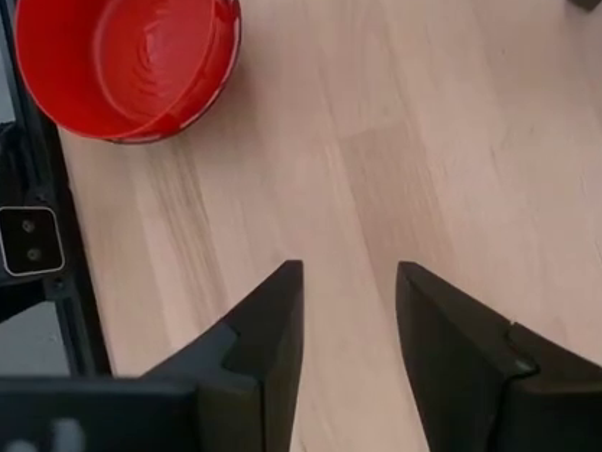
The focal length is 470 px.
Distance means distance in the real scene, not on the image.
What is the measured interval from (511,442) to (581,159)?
0.811 feet

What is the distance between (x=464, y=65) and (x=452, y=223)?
0.093m

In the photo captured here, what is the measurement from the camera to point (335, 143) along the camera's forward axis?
0.291 meters

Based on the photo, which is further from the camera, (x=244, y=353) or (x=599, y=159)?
(x=599, y=159)

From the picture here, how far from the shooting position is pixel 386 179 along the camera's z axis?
28.4 centimetres

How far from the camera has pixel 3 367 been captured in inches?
44.50

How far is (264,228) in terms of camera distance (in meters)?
0.301

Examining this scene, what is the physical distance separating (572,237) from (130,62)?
11.00 inches

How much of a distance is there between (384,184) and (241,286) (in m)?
0.111

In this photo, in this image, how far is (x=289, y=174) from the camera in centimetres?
29.7

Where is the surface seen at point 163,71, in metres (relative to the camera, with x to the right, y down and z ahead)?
(-0.083, -0.094, 0.284)

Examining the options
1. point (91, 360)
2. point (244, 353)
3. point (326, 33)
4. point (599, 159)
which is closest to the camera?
point (244, 353)

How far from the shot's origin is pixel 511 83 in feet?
0.879

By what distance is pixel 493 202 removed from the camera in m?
0.271

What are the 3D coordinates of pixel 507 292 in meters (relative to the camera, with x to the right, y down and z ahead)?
(0.118, 0.038, 0.269)

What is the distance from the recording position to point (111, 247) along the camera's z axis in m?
0.326

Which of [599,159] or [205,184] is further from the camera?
[205,184]

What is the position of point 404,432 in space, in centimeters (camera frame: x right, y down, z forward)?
(6.2, 12.3, 28.2)

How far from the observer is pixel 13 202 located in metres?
0.302

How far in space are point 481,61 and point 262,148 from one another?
5.58 inches

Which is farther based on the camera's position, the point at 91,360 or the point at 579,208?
the point at 91,360

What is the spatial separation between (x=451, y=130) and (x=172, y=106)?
0.519ft

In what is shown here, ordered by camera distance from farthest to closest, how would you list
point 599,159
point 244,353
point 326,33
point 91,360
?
point 91,360, point 326,33, point 599,159, point 244,353
